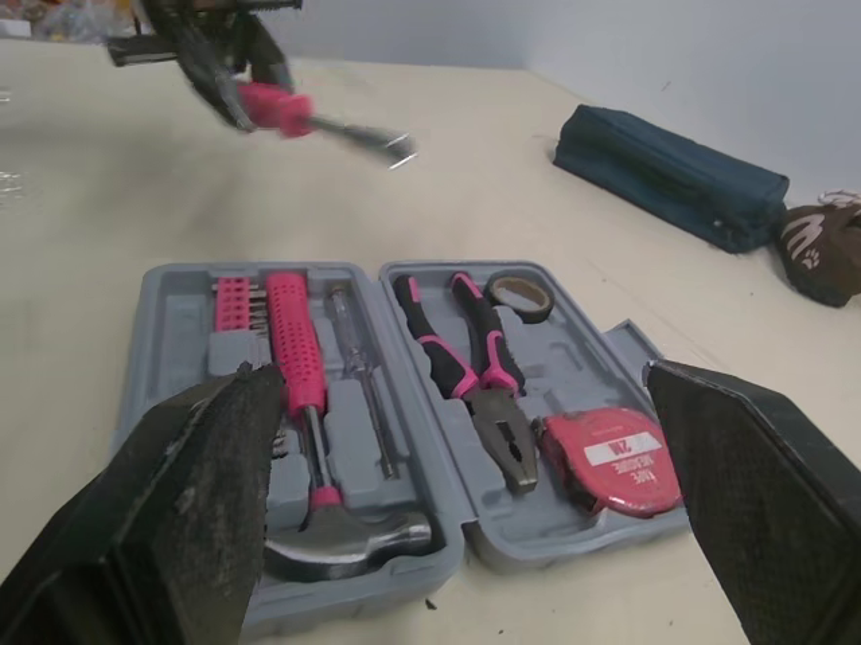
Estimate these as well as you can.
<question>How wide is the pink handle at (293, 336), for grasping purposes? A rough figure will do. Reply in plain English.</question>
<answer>Probably around 2 cm.</answer>
